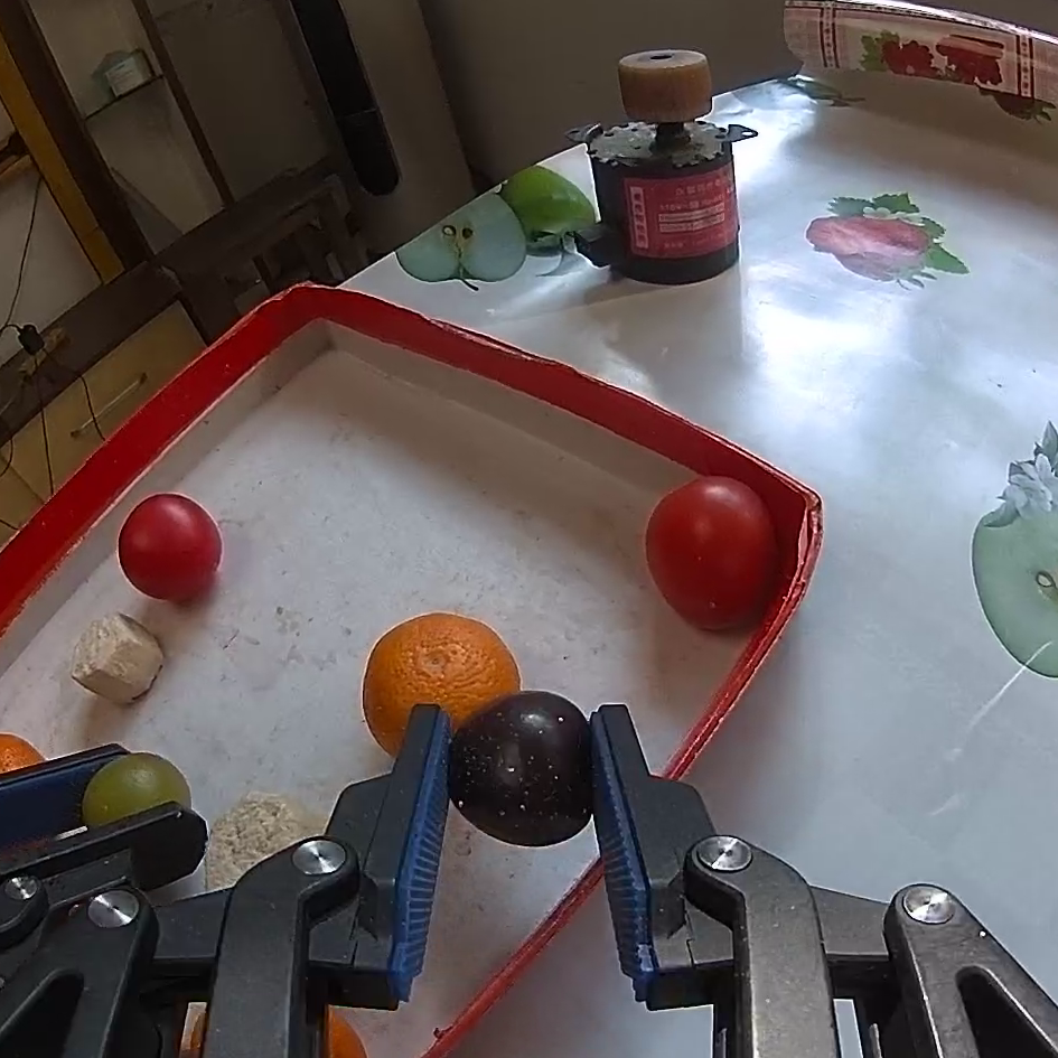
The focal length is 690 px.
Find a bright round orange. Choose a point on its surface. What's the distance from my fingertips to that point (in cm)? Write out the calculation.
Where the fingertips would meet: at (519, 738), depth: about 12.9 cm
Bright round orange: at (442, 658), depth: about 13.9 cm
Forward = object depth - fingertip depth = 13.9 - 12.9 = 1.0 cm
Right of the fingertips: about -1.6 cm
Down from the fingertips: about -1.4 cm
Total distance = sqrt(forward^2 + right^2 + down^2) = sqrt(1.0^2 + (-1.6)^2 + (-1.4)^2) = 2.3 cm
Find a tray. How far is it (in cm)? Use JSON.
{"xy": [381, 461], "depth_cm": 21.6}
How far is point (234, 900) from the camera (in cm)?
6.9
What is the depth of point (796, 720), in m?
0.147
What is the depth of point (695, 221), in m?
0.238
